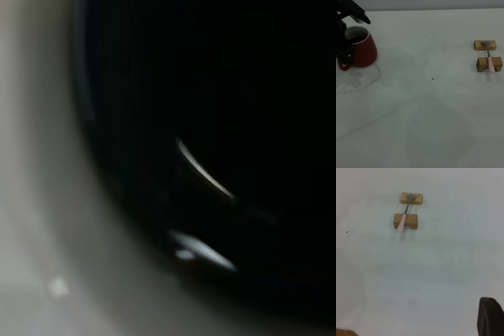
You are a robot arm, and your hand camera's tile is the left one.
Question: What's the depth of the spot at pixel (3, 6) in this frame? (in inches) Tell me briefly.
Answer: The spot at pixel (3, 6) appears at a camera distance of 7 inches.

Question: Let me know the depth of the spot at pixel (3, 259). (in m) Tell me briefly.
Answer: The spot at pixel (3, 259) appears at a camera distance of 0.18 metres.

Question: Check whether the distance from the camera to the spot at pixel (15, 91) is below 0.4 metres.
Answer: Yes.

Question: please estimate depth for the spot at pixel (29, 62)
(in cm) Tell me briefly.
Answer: The camera sees the spot at pixel (29, 62) at a depth of 18 centimetres.

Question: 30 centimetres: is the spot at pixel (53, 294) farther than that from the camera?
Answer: No.

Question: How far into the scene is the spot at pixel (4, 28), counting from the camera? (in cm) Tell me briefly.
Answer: Along the camera's viewing axis, the spot at pixel (4, 28) is 17 centimetres out.

